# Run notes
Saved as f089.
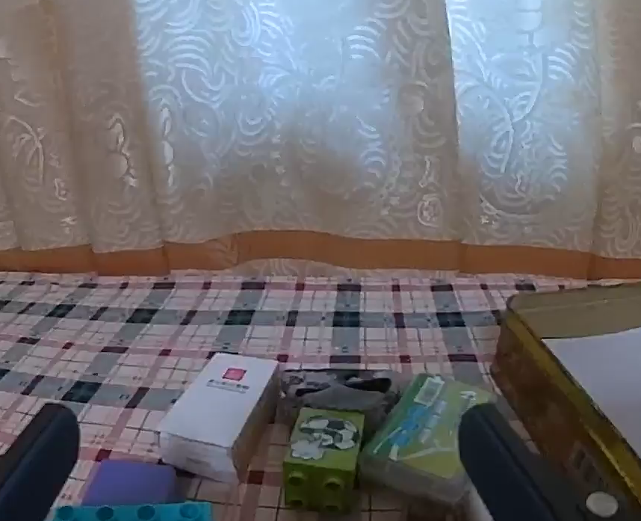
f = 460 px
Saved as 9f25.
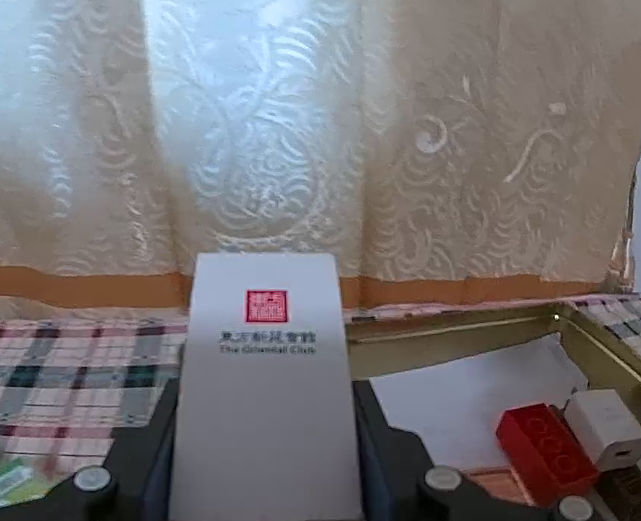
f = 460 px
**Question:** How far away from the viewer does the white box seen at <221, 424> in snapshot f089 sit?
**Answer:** 0.205 m.

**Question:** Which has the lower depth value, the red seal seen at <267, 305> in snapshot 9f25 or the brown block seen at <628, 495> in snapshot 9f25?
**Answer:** The red seal.

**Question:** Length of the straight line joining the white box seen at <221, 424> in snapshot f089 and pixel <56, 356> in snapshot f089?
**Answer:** 0.172 m.

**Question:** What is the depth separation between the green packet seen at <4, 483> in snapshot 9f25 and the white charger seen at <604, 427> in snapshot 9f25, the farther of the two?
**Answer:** 0.051 m.

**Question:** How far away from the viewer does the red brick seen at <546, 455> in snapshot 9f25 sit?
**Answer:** 0.207 m.

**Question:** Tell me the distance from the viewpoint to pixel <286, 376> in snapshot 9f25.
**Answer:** 0.103 m.

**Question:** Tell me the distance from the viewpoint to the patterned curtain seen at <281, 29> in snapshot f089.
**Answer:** 0.282 m.

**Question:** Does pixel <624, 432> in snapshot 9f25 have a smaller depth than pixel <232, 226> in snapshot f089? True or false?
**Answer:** True.

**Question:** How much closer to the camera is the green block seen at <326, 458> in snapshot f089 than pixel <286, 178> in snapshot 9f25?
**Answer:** 0.146 m.

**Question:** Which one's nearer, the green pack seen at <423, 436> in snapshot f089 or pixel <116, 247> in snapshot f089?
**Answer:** The green pack seen at <423, 436> in snapshot f089.

